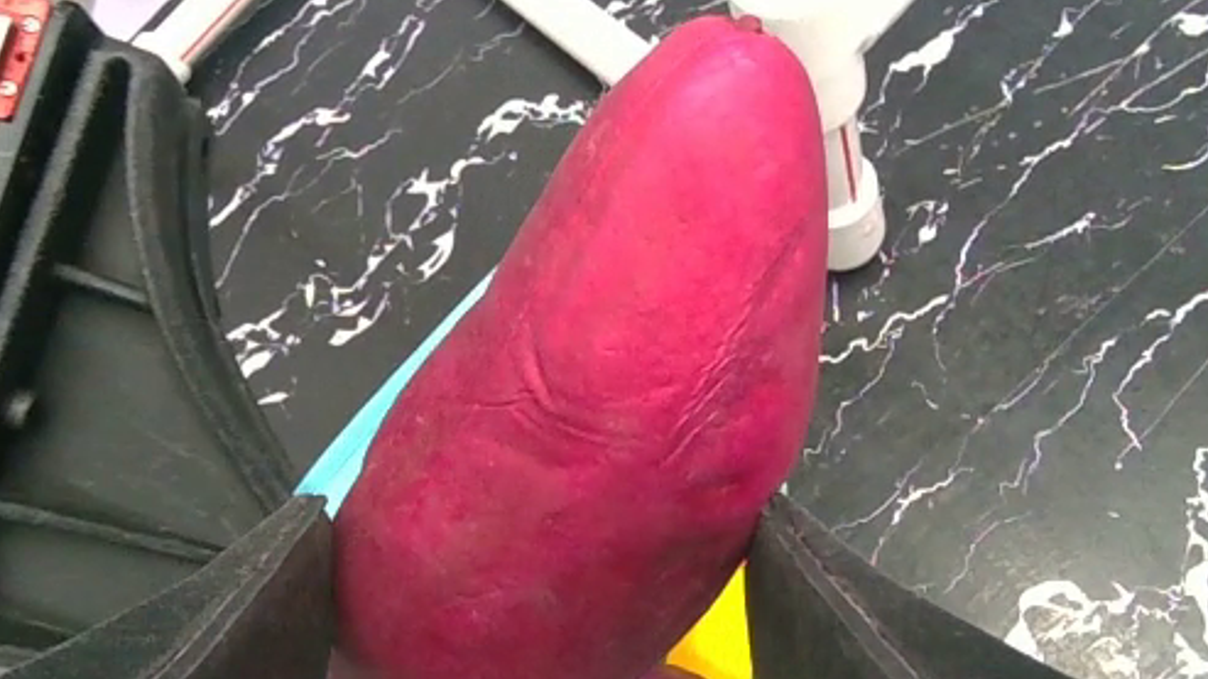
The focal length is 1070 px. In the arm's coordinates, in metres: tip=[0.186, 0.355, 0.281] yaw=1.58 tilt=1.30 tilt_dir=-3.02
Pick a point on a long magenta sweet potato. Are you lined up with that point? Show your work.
Long magenta sweet potato: pixel (594, 395)
Where the gripper would land, going straight down: (541, 517)
Gap right in the image ≈ 0.019 m
Gap up in the image ≈ 0.003 m
Image right, in the arm's axes = (cos(yaw), sin(yaw)) = (cos(1.58), sin(1.58)) = (-0.009, 1.000)
Image up, in the arm's axes = (-sin(yaw), cos(yaw)) = (-1.000, -0.009)
Move = gap right · image right + gap up · image up = 0.019 · (-0.009, 1.000) + 0.003 · (-1.000, -0.009) = (-0.003, 0.019) m
New position = tip + move = (0.186, 0.355) + (-0.003, 0.019) = (0.183, 0.374) m
Length of the move = √((-0.003)² + 0.019²) = 0.019 m
Lined up (within 0.02 m)? 0.019 < 0.02, so yes
